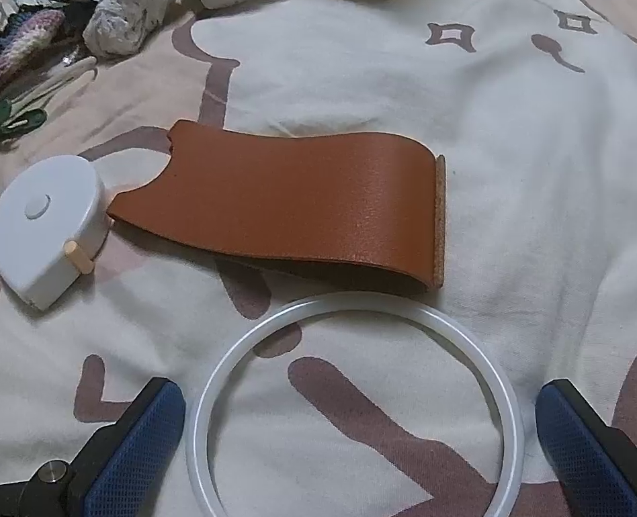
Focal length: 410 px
<question>Please tell me the depth of the white tape measure near column 47, row 232 as seen from the camera. Give it in millimeters.</question>
<answer>116 mm</answer>
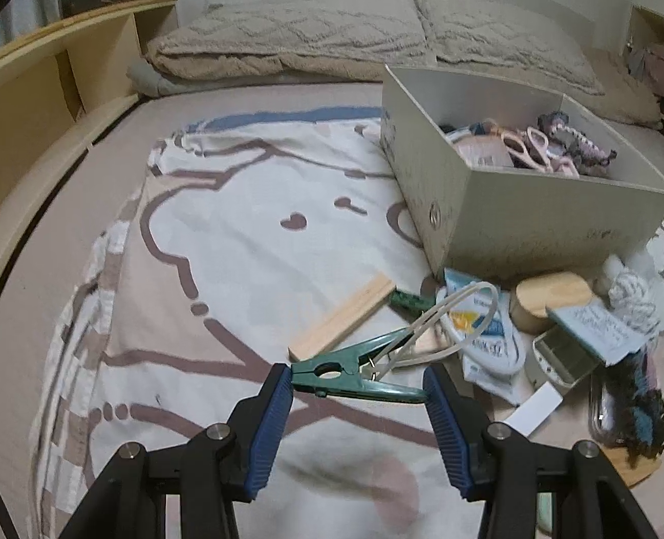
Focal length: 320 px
<question>Please tell me the depth of the round wooden box near column 550, row 299 as seen from the camera. Give it in millimeters.</question>
<answer>206 mm</answer>
